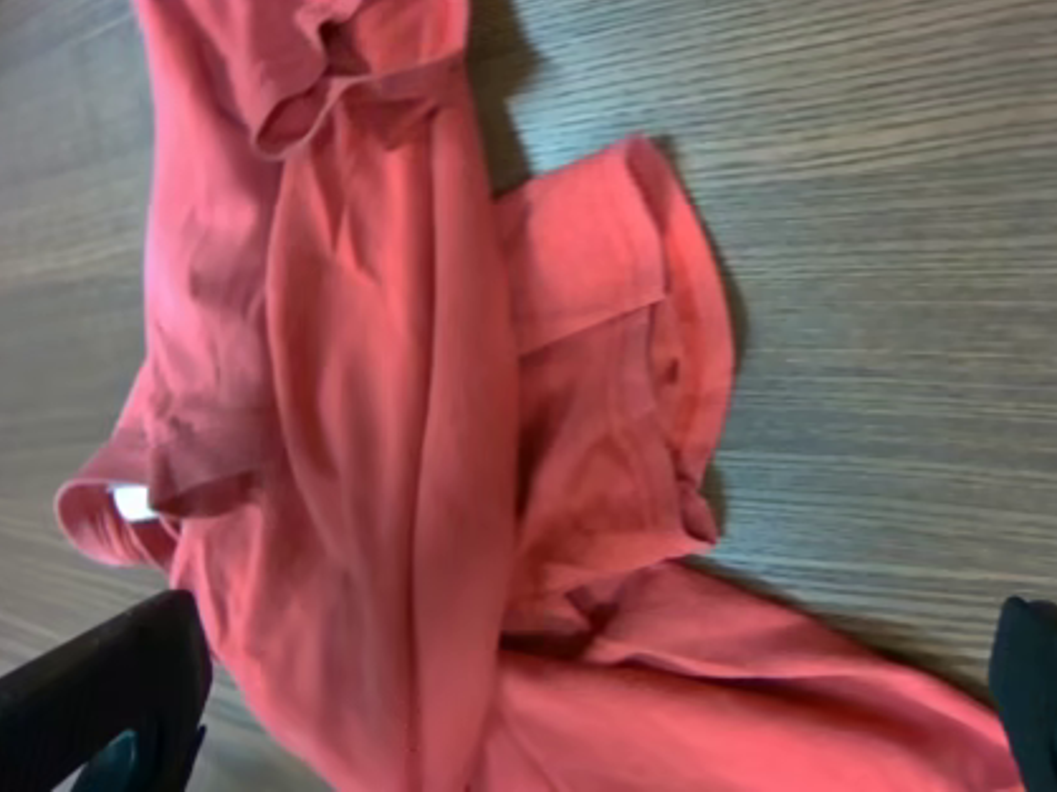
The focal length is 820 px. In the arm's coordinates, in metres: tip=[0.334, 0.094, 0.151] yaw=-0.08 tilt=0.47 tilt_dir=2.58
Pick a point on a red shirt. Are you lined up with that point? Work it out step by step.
Red shirt: at (418, 428)
Where the gripper would land: (847, 345)
Offset right in the image ~ -0.130 m
Offset up in the image ~ -0.033 m
Image right, in the arm's axes = (cos(yaw), sin(yaw)) = (cos(-0.08), sin(-0.08)) = (0.997, -0.080)
Image up, in the arm's axes = (-sin(yaw), cos(yaw)) = (0.080, 0.997)
Move = offset right * image right + offset up * image up = -0.130 * (0.997, -0.080) + (-0.033) * (0.080, 0.997) = (-0.132, -0.023) m
Target = tip + move = (0.334, 0.094) + (-0.132, -0.023) = (0.202, 0.071) m
Distance to move = sqrt((-0.132)**2 + (-0.023)**2) = 0.134 m
Lined up (within 0.02 m)? 0.134 >= 0.02, so no
